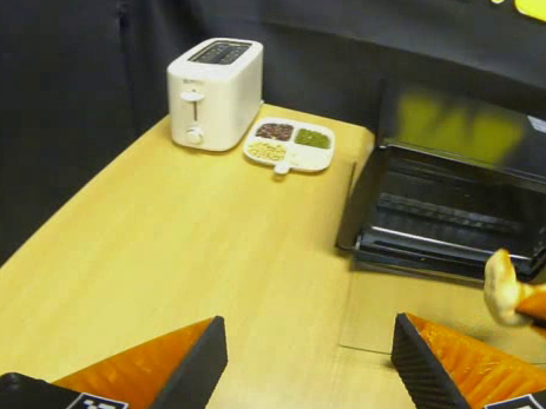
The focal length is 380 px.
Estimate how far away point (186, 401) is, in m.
0.093
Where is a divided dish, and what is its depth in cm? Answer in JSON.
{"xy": [290, 145], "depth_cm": 62.1}
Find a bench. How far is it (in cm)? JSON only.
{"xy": [182, 239], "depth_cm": 43.1}
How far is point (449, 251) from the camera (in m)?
0.437
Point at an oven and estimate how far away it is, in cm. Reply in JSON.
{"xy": [477, 198], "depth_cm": 51.3}
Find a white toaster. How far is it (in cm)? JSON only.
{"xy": [214, 92], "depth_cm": 52.3}
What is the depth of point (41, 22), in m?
0.512
